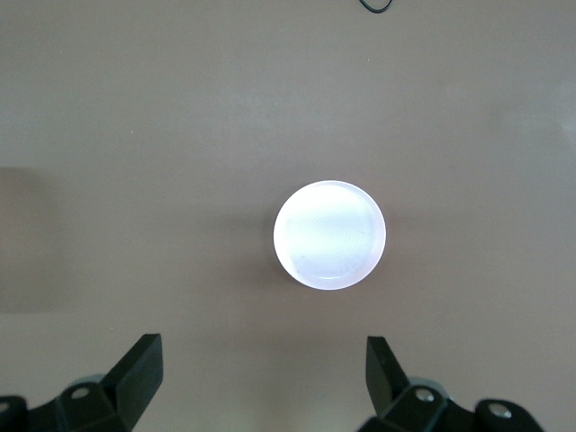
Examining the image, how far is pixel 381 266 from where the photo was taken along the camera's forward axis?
603 mm

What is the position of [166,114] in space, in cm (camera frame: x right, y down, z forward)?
(-20.1, -16.7, 56.5)

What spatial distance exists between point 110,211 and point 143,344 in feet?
1.716

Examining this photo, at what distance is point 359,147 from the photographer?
1.871ft

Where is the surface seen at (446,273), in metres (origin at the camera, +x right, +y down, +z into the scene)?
(0.273, 0.097, 0.604)

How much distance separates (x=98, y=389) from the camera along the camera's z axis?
0.111 meters

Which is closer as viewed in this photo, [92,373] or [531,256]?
[531,256]

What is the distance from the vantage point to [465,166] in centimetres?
57.3

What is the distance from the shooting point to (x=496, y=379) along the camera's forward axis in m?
0.634

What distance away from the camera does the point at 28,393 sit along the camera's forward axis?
651mm

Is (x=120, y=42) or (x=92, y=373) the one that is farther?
(x=92, y=373)

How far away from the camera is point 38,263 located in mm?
609

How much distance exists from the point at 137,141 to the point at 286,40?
29.2 cm

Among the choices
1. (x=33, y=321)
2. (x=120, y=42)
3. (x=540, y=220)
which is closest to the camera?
(x=120, y=42)

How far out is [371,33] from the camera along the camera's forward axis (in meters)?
0.542

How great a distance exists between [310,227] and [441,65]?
0.333 meters

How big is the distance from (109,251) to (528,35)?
2.533 feet
